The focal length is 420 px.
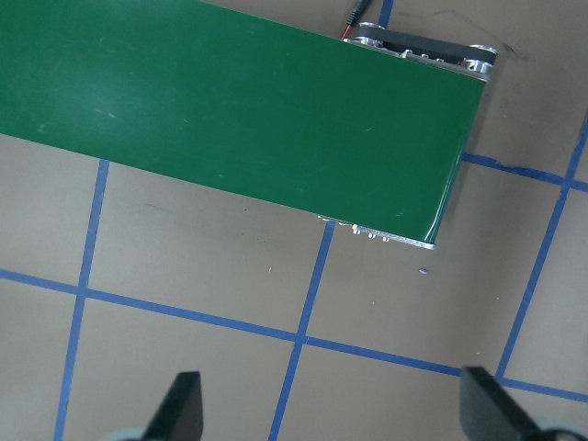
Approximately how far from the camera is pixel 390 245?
465 millimetres

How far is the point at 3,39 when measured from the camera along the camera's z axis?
352 mm

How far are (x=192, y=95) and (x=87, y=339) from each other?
0.986ft

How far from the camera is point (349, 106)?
0.370m

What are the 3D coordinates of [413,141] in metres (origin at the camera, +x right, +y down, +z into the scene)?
(0.103, -0.069, 0.377)

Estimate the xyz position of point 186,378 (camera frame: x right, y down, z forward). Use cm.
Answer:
(-3.6, 5.2, 13.9)

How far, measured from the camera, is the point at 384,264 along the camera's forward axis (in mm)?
469

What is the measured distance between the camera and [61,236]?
452 millimetres

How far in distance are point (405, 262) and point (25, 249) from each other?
16.19 inches

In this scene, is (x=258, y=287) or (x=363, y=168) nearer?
(x=363, y=168)

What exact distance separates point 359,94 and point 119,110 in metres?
0.207

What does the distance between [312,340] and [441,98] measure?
0.288m

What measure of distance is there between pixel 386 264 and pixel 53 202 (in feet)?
1.185

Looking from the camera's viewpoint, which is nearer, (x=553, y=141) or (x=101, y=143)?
(x=101, y=143)

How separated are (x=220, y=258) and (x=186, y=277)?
43mm

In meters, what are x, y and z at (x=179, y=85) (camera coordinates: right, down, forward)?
(-0.101, -0.115, 0.364)

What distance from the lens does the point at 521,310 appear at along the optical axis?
19.05 inches

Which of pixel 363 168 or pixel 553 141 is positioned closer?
pixel 363 168

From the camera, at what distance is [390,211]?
15.22 inches

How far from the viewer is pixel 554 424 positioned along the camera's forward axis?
511 millimetres

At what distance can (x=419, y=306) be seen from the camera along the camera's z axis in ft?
1.571
